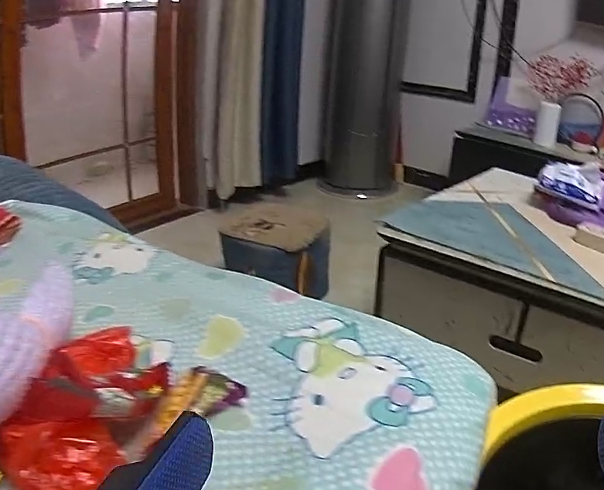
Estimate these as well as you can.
Prompt: How far is point (602,68) from where the picture was taken in metres? Tell me briefly.
Response: Looking through the camera, point (602,68) is about 1.76 meters away.

Prompt: Point (76,107) or point (141,161): which one is nearer the camera? Tell me briefly.
Response: Looking at point (76,107) and point (141,161), the camera sits closer to point (76,107).

Prompt: Work out how far point (394,394) is from the camera's viewpoint. [metres] Tell me briefly.
Response: The estimated depth of point (394,394) from the camera is 0.26 meters.

Prompt: What's the range from the camera to point (21,64) in metres? Tell me briefly.
Response: Point (21,64) sits 1.49 meters from the camera.

Prompt: What is the Euclidean distance between point (283,37) and point (76,107) in metres? Tell me briefly.
Response: Between point (283,37) and point (76,107), the distance is 0.96 meters.

Prompt: Looking at this photo, what's the depth of point (358,163) in metres? Tell me briefly.
Response: The z-distance from the camera to point (358,163) is 2.43 meters.

Prompt: What's the depth of point (283,37) in this frame in metres? Tell me briefly.
Response: From the viewpoint of this photo, point (283,37) is 2.04 meters away.

